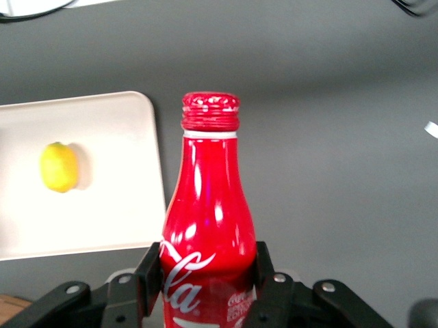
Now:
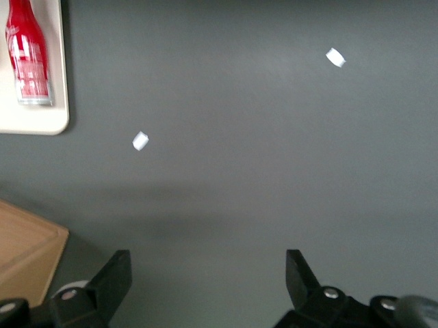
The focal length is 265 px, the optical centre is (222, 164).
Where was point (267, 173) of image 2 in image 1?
[382, 254]
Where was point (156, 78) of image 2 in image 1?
[255, 174]
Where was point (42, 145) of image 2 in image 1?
[139, 259]
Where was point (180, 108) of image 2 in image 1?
[283, 201]
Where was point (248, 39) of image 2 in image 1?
[345, 122]
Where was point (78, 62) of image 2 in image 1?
[171, 169]
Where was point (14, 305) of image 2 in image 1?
on the gripper
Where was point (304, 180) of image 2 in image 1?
[422, 256]
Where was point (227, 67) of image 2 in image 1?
[327, 153]
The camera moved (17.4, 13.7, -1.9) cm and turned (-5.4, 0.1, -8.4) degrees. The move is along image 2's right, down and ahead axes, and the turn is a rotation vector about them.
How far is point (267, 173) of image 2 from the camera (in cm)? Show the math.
In image 1: (382, 254)
Lens distortion: small
Corrected for the turn = (382, 254) rotated by (5.4, -0.1, 8.4) degrees = (364, 248)
Disparity in x = 364 - 267 = 97 px
Pixels from centre = 364 - 222 = 142 px
Depth = (focal length · move right - pixels from centre · move ahead) / disparity = (265 · 17.4 - 142 · (-1.9)) / 97 = (4611 - (-269.8)) / 97 = 4880.8 / 97 = 50.3 cm
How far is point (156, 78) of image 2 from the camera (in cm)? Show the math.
In image 1: (255, 174)
Lens distortion: small
Corrected for the turn = (255, 174) rotated by (5.4, -0.1, 8.4) degrees = (255, 154)
Disparity in x = 255 - 156 = 99 px
Pixels from centre = 255 - 222 = 33 px
Depth = (focal length · move right - pixels from centre · move ahead) / disparity = (265 · 17.4 - 33 · (-1.9)) / 99 = (4611 - (-62.7)) / 99 = 4673.7 / 99 = 47.2 cm
